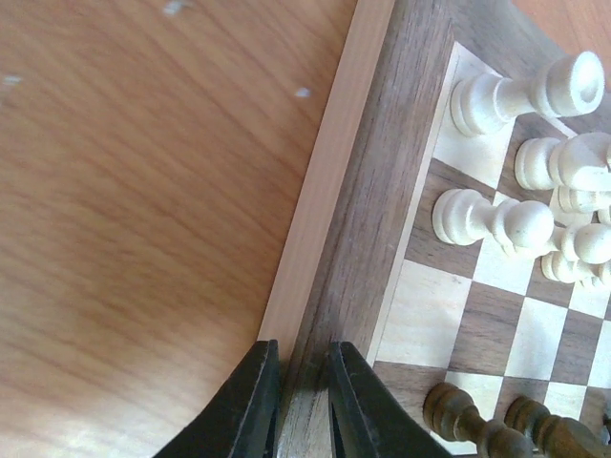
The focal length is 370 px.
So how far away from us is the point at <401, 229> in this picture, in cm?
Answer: 11.1
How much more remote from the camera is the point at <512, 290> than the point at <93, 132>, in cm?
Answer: 5.7
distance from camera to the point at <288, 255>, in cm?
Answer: 10.8
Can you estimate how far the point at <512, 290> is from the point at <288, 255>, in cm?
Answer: 9.4
